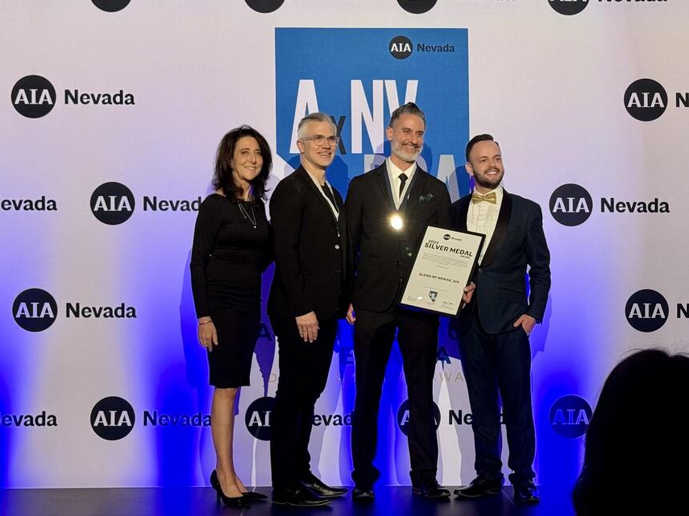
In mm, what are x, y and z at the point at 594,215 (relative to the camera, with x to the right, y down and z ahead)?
(1359, -232, 4857)

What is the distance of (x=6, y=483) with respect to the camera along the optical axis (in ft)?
15.8

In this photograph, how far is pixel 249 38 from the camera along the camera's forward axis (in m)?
4.90

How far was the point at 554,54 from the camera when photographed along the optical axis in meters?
4.87

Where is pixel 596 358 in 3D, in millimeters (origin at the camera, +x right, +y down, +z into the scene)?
(1366, 546, 4833)

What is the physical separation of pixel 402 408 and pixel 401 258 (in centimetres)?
105

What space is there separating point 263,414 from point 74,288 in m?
1.21

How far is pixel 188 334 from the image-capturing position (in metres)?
4.86

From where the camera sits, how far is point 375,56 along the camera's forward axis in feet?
16.1

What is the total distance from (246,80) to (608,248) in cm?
216

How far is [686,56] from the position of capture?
487 centimetres

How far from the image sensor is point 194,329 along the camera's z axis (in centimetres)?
486

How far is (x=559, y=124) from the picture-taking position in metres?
4.86

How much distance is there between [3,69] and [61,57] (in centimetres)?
32

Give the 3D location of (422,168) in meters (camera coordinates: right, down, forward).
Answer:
(0.42, -0.48, 4.86)

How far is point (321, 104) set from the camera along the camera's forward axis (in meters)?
4.88

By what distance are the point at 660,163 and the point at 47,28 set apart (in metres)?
3.40

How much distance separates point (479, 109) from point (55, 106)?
2285 mm
